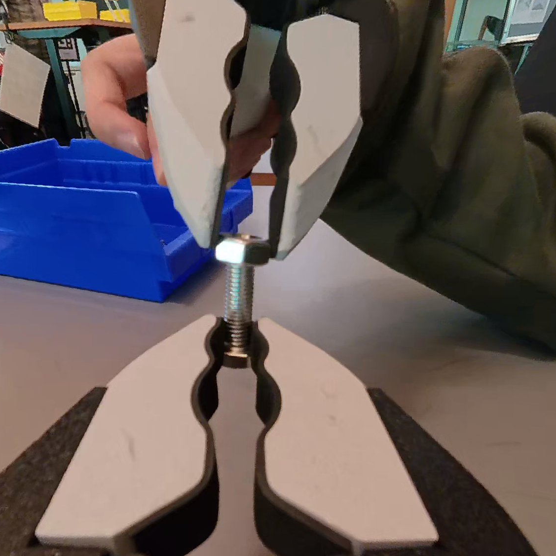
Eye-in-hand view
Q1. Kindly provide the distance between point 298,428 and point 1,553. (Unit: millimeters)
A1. 56 mm

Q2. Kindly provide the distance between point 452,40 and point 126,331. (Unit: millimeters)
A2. 5930 mm

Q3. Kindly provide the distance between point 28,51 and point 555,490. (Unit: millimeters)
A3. 3843 mm

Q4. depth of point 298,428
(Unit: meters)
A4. 0.079 m

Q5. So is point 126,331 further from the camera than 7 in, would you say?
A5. yep

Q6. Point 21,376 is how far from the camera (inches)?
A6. 10.5 in

